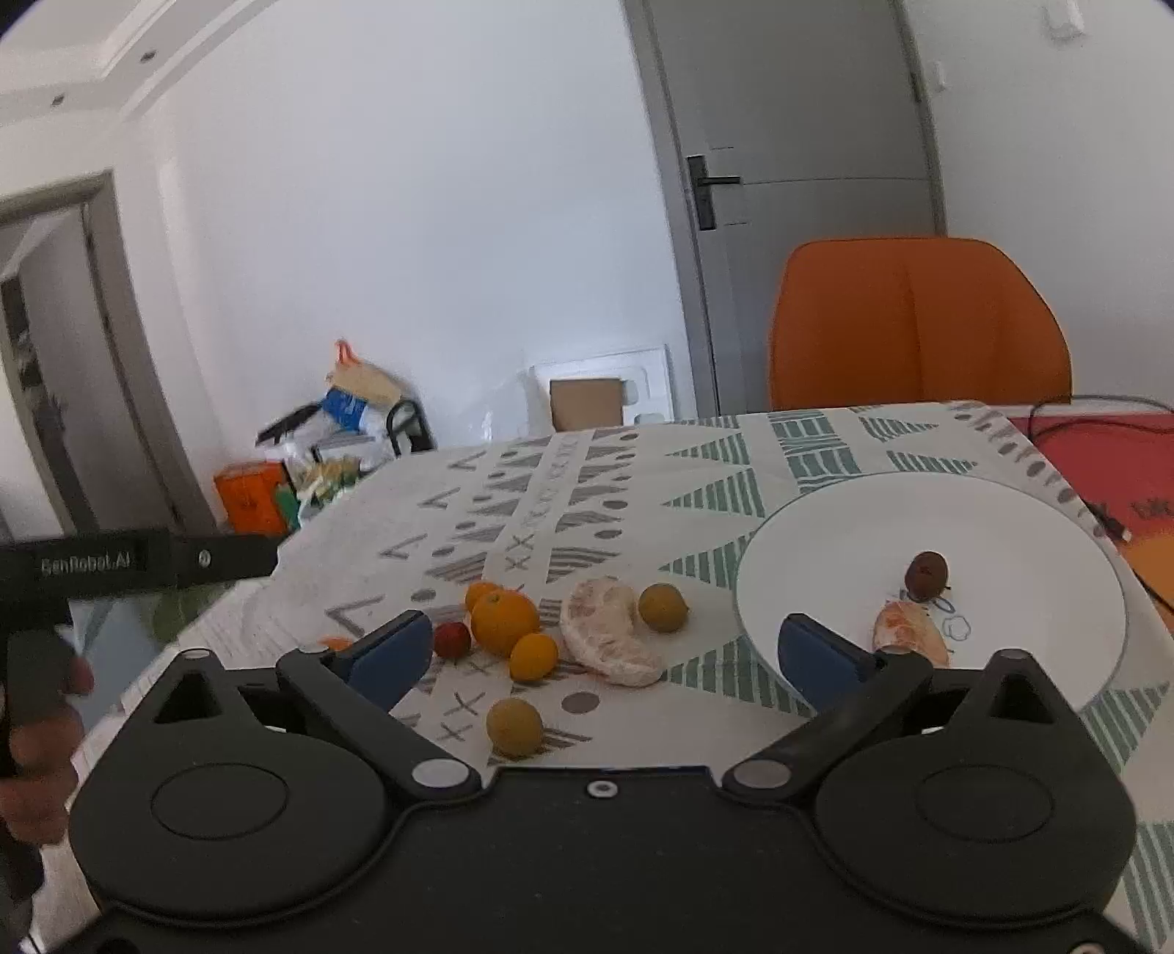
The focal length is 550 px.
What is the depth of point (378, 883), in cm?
3.8
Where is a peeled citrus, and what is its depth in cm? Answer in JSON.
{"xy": [613, 638], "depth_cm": 27.8}
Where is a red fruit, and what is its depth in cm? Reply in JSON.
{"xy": [451, 640], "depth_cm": 29.9}
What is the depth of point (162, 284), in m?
1.85
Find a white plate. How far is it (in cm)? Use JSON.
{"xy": [1027, 543], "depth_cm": 24.4}
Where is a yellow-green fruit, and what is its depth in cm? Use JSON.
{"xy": [663, 607], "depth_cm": 28.8}
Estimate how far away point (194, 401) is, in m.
2.14
